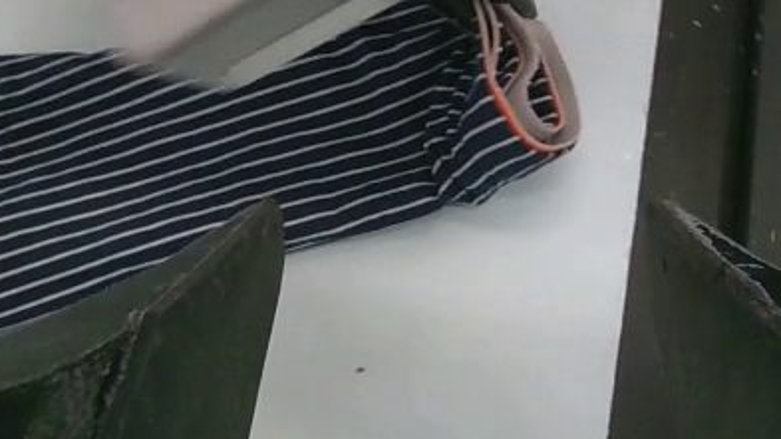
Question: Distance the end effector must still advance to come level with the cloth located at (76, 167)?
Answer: about 3.7 in

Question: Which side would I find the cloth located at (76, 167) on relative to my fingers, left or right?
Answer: left

